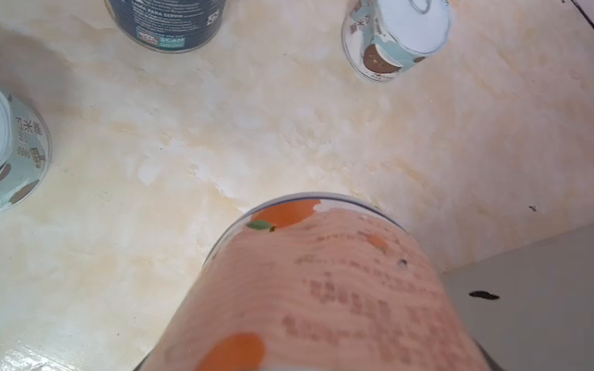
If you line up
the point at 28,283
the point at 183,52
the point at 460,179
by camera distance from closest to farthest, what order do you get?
the point at 28,283 → the point at 183,52 → the point at 460,179

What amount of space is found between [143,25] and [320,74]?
14.7cm

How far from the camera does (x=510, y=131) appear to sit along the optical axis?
15.26 inches

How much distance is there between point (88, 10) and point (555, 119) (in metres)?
0.511

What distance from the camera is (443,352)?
68mm

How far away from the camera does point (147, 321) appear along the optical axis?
0.804 ft

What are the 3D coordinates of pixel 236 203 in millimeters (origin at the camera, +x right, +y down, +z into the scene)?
(-46, 12, 270)

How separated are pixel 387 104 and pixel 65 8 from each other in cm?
26.8

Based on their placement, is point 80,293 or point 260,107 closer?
point 80,293

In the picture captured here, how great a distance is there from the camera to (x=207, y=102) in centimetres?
26.7

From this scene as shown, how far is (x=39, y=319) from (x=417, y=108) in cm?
34.1

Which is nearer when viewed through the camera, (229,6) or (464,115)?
(229,6)

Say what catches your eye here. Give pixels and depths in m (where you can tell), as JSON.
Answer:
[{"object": "counter", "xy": [530, 157], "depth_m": 0.397}, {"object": "orange-fruit label", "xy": [323, 310]}]

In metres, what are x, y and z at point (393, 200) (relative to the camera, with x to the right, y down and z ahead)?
(0.092, 0.012, 0.323)

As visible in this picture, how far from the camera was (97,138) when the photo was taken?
0.240 meters

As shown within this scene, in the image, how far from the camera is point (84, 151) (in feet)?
0.776

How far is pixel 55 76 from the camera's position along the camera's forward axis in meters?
0.232

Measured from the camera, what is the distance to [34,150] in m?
0.207
